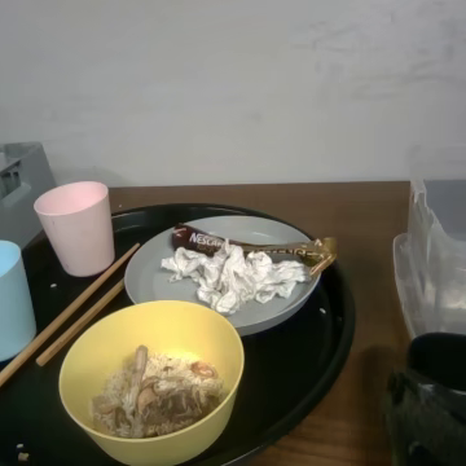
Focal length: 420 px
Is the pink cup wider than a width of 0.13 metres? Answer yes or no.
Answer: no
In terms of the image's left and right, which way does the pink cup go to reach the grey-green plate at [254, 231]?
Answer: right
Given that the grey-green plate at [254, 231] won't move, must the yellow bowl at [181, 329] go left or right to reach it?
Answer: right
Please state whether the grey-green plate at [254, 231] is down or up from the yellow bowl at [181, 329] in the image frame.
Answer: up
On screen, is the pink cup positioned down or up compared with the yellow bowl at [181, 329]?
Answer: up
